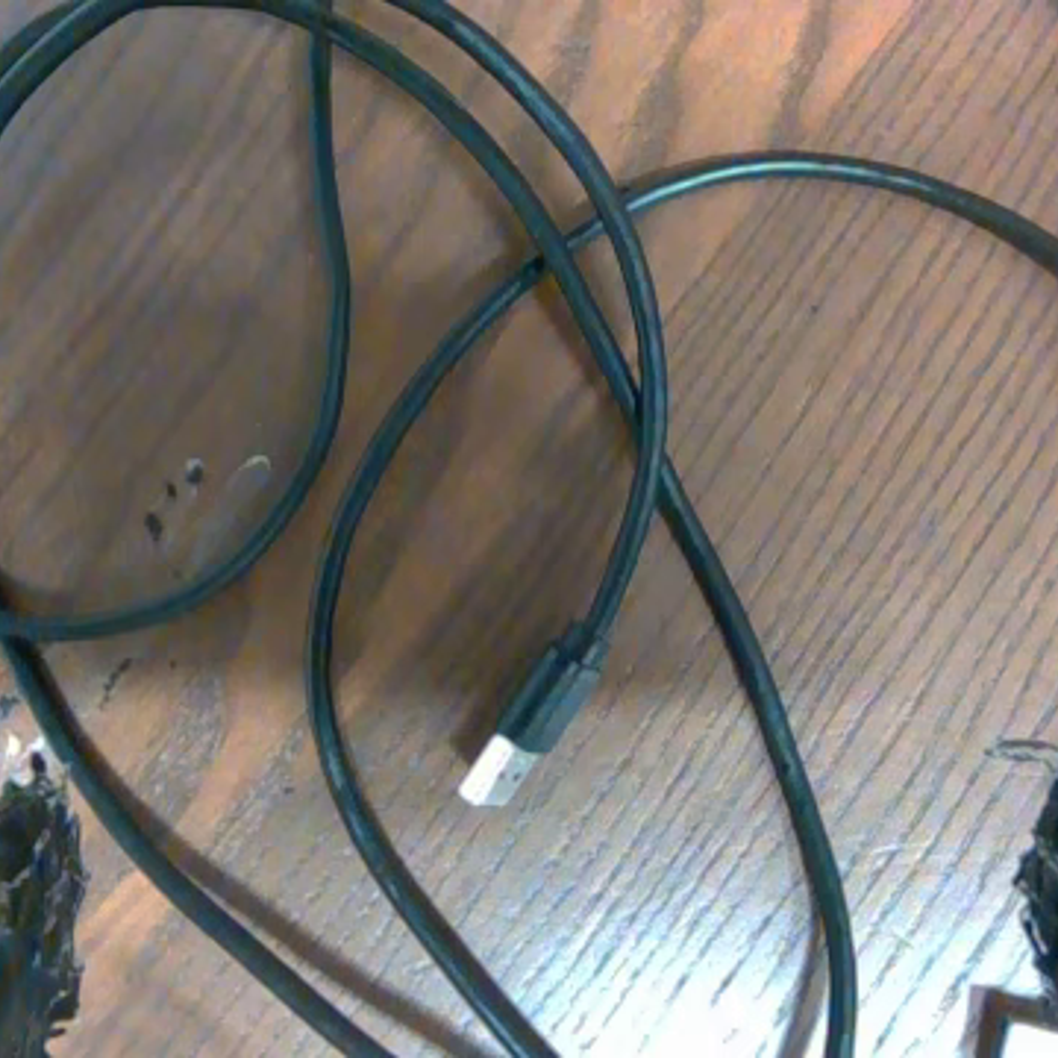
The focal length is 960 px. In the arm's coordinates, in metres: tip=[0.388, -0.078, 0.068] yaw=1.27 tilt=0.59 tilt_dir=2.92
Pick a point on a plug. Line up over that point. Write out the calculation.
Plug: pixel (548, 703)
Spot straight below the gripper: (559, 789)
Error right in the picture ≈ -0.001 m
Error up in the picture ≈ 0.016 m
Picture right, in the arm's axes = (cos(yaw), sin(yaw)) = (cos(1.27), sin(1.27)) = (0.296, 0.955)
Picture up, in the arm's axes = (-sin(yaw), cos(yaw)) = (-0.955, 0.296)
Move = error right * picture right + error up * picture up = -0.001 * (0.296, 0.955) + 0.016 * (-0.955, 0.296) = (-0.016, 0.004) m
Goal = tip + move = (0.388, -0.078) + (-0.016, 0.004) = (0.372, -0.074) m
Distance to move = sqrt((-0.016)^2 + 0.004^2) = 0.016 m
Lined up before the move (within 0.02 m)? 0.016 < 0.02, so yes
